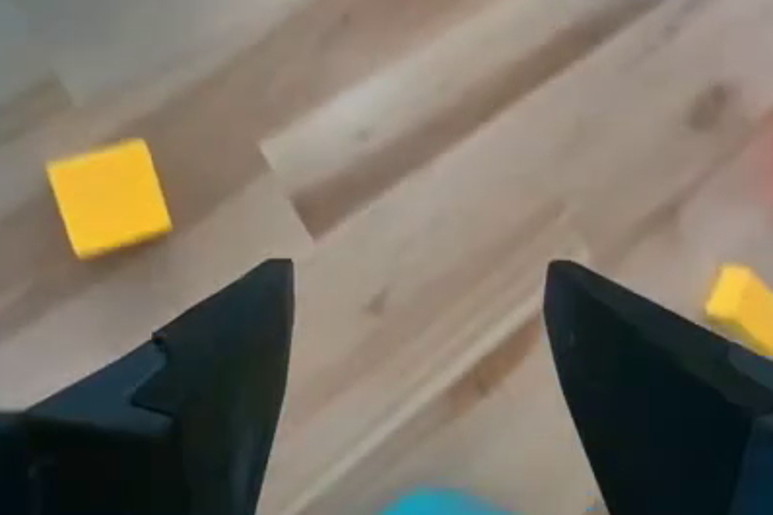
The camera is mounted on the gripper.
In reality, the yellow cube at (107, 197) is 3.1 centimetres wide.
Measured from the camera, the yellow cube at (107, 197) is 19.9 centimetres away.
